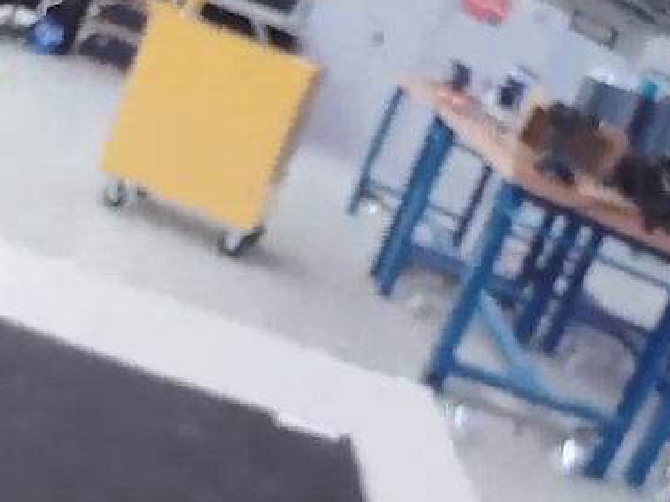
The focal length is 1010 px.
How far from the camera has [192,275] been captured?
3.849 m

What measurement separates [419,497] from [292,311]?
296.8 centimetres

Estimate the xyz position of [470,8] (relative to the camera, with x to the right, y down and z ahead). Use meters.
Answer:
(1.059, -1.896, 7.520)

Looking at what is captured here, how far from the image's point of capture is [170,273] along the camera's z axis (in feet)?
12.288

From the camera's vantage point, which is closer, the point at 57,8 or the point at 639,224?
the point at 639,224

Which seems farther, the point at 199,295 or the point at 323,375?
the point at 199,295

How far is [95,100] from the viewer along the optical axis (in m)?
6.338

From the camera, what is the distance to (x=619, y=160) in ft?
10.884

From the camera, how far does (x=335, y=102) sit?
7.845 m

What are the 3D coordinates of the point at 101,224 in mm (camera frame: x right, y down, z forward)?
(-947, -113, 4004)

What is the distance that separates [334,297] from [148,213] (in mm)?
909

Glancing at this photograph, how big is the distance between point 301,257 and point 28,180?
1.317 meters

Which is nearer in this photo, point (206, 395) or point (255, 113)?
point (206, 395)

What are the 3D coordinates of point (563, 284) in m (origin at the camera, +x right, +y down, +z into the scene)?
(1.070, 0.150, 4.600)

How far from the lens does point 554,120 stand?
124.97 inches

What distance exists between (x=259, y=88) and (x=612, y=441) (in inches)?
84.40

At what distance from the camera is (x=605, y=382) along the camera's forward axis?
13.667 ft

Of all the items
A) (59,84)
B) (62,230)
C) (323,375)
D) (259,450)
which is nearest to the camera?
(259,450)

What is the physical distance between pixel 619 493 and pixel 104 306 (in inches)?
99.80

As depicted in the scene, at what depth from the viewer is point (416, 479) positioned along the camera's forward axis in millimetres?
956

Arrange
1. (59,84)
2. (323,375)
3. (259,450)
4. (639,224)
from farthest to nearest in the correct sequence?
(59,84) → (639,224) → (323,375) → (259,450)

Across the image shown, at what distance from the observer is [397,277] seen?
4.716 metres

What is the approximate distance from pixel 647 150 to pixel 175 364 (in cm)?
322.5
